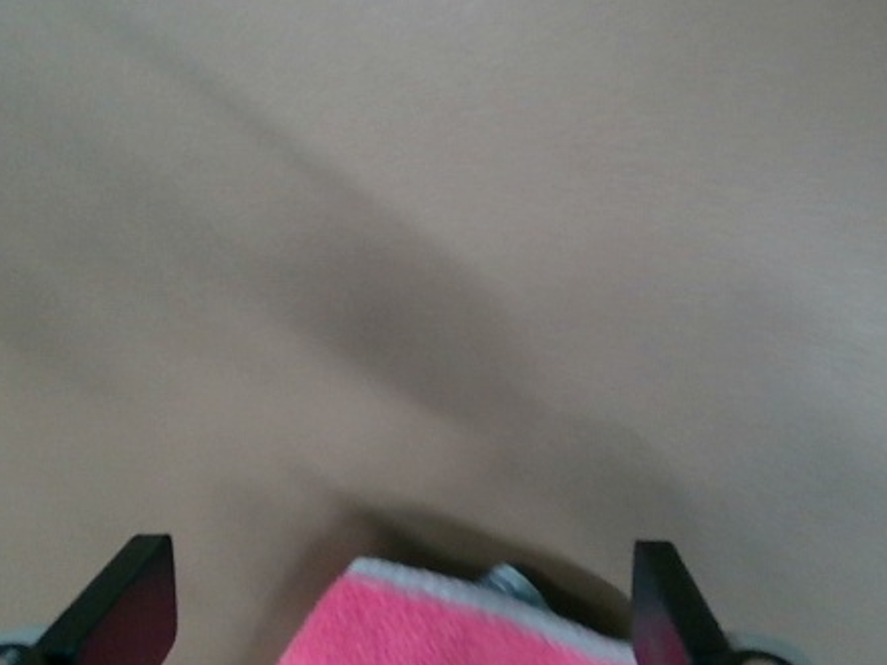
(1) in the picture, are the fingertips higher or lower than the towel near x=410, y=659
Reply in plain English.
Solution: The fingertips are higher in the picture.
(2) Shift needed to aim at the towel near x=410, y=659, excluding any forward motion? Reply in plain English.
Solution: Needs 0.1 in to the left and 1.7 in down to point at the towel.
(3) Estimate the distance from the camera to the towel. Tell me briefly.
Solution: Estimated at 7.8 in.
